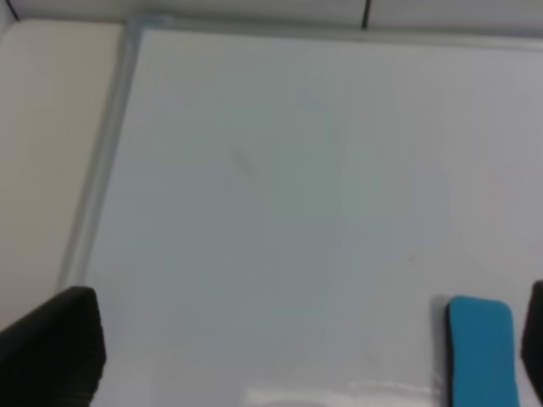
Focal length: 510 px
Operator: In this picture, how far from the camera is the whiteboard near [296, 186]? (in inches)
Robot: about 17.2 inches
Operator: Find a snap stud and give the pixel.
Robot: I can't see the snap stud here.
